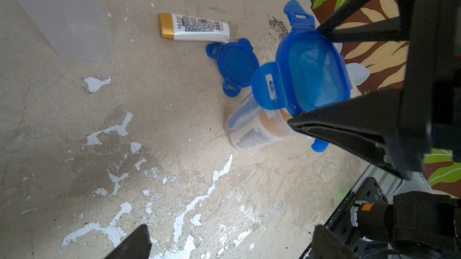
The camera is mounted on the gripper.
I need to line up with the white bottle at pixel (257, 136). How far sideways?
A: 1.3 in to the right
B: 1.3 in to the left
A

How far away along the pointing direction is the white bottle at pixel (257, 136) from the gripper fingertips?
A: 9.0 in
B: 5.8 in
B

